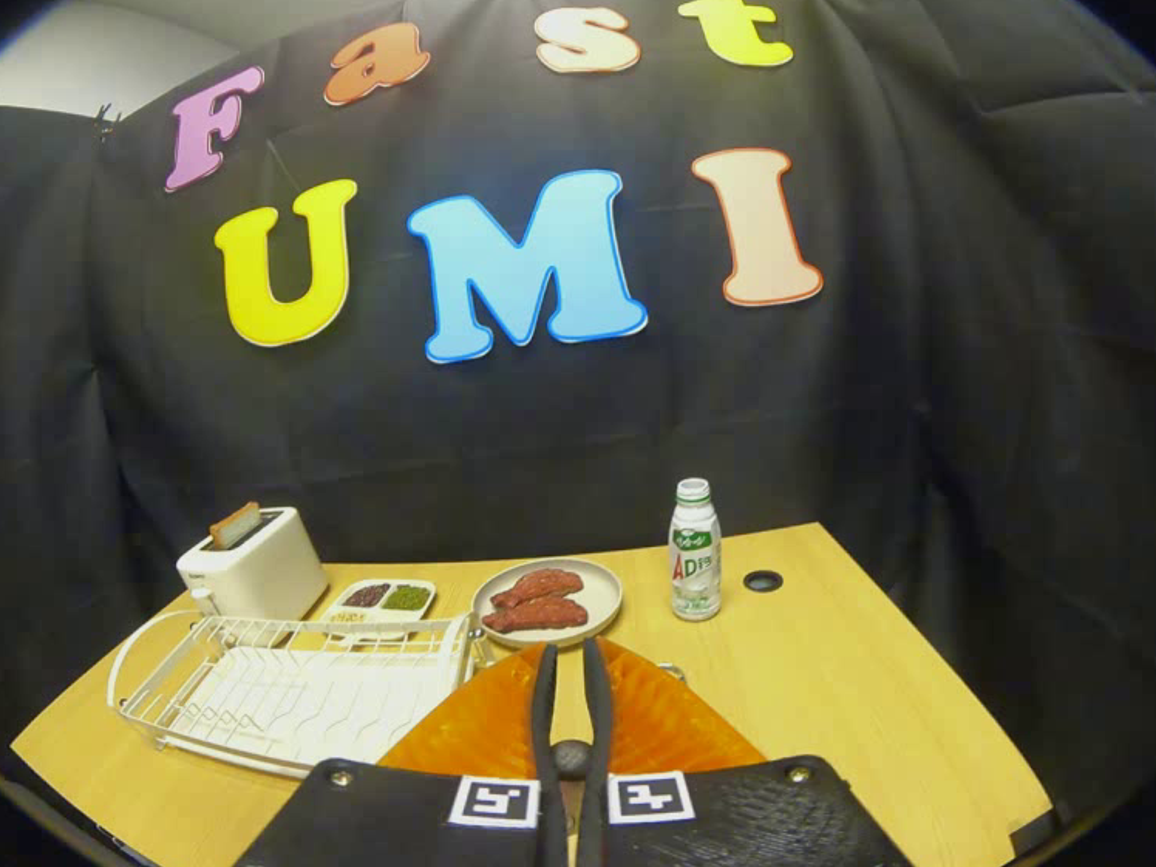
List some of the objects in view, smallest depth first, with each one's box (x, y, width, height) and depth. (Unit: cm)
- white dish rack: [107, 610, 383, 167], 45.8 cm
- white bottle: [668, 478, 54, 143], 54.9 cm
- brown sausage: [484, 597, 105, 37], 61.2 cm
- white toaster: [176, 507, 153, 113], 62.2 cm
- round plate: [473, 558, 150, 90], 65.6 cm
- brown sausage: [491, 567, 92, 42], 68.0 cm
- blue letter M: [408, 170, 240, 193], 71.9 cm
- yellow letter U: [215, 179, 142, 169], 75.9 cm

